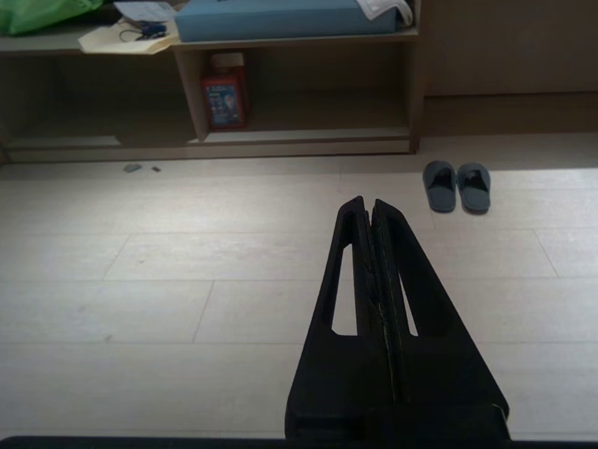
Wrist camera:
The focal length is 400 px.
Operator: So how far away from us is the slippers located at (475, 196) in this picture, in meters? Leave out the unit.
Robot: 1.225
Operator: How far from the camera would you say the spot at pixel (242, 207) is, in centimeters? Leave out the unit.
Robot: 133.0
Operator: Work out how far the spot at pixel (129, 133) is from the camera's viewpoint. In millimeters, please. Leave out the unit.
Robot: 1676
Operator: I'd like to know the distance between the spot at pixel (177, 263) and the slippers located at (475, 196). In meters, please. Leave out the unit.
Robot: 0.917
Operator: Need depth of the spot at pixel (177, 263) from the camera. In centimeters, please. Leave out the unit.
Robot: 115.3
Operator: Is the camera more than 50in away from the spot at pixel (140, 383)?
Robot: no
